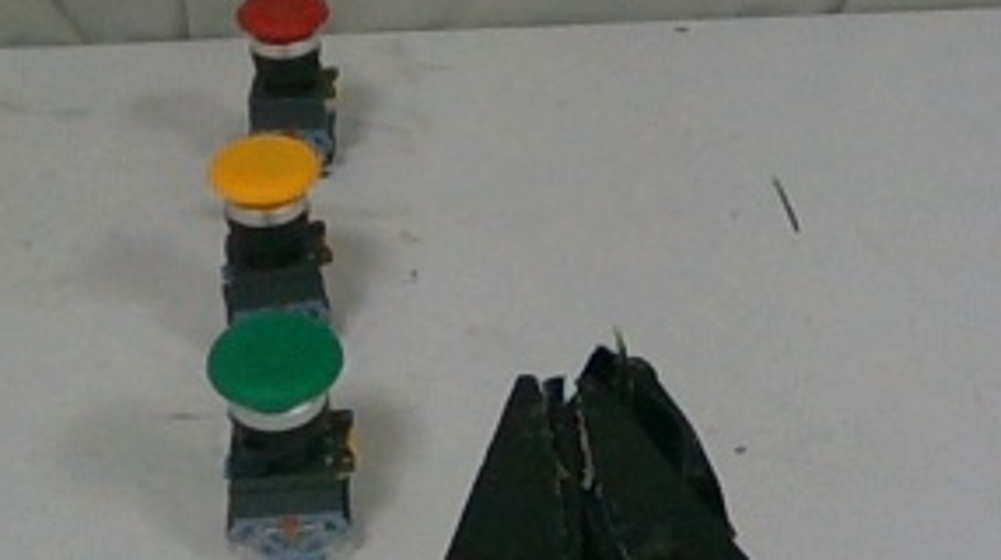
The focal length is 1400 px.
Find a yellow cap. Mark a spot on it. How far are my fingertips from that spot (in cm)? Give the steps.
Where the fingertips would meet: pixel (502, 403), depth ≈ 10.0 cm
Yellow cap: pixel (267, 169), depth ≈ 47.2 cm
Ahead = object depth - fingertip depth = 47.2 - 10.0 = 37.2 cm
Right of the fingertips ≈ -5.0 cm
Down from the fingertips ≈ 0.4 cm
Total distance = √(ahead² + right² + down²) = √(37.2² + (-5.0)² + 0.4²) = 37.5 cm
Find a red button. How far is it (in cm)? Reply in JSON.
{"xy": [274, 19], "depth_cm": 57.4}
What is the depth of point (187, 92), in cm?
66.7
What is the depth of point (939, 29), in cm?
69.9
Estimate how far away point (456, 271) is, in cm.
54.4
